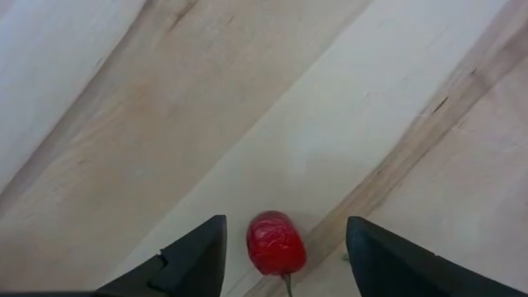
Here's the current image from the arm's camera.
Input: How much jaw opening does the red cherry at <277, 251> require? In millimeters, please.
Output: about 19 mm
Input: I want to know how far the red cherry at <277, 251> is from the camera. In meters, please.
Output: about 0.105 m
